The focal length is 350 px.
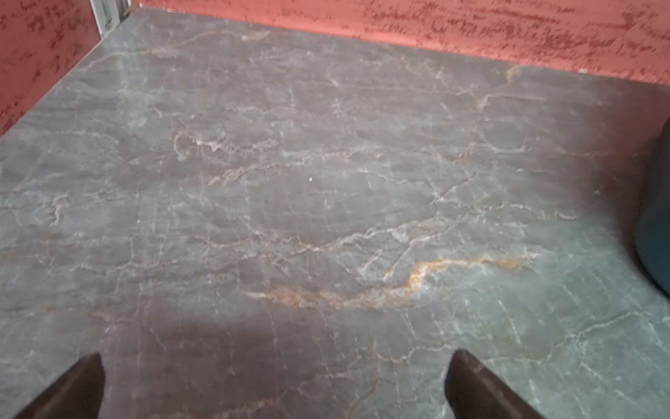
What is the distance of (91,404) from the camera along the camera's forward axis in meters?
0.084

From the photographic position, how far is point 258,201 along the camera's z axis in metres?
0.231

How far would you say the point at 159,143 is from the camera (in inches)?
9.58

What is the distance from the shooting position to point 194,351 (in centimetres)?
16.9

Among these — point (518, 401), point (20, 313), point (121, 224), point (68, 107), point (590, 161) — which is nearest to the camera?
point (518, 401)

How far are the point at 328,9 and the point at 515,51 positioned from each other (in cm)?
22.2

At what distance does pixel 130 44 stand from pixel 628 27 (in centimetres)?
52.3

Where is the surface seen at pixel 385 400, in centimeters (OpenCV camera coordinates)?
(2.1, 8.2, 17.8)

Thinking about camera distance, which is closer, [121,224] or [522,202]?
[121,224]

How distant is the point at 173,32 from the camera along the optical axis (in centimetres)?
34.1

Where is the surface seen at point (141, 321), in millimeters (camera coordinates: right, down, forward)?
(-100, 54, 171)

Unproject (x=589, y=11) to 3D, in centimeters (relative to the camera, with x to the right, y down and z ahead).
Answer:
(26.0, -19.6, 39.8)

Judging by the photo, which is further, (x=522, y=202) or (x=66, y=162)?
(x=522, y=202)

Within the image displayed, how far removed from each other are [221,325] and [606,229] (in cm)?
26.0

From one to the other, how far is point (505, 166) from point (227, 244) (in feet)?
0.727

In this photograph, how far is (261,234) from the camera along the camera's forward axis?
0.708 feet

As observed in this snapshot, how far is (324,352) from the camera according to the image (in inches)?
7.25

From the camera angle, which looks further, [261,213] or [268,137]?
[268,137]

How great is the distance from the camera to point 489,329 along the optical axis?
0.211m

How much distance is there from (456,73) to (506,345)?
257 mm

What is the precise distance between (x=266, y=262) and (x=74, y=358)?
4.13 inches

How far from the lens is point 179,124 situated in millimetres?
259

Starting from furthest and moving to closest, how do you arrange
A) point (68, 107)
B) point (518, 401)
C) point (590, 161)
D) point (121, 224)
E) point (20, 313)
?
point (590, 161), point (68, 107), point (121, 224), point (20, 313), point (518, 401)
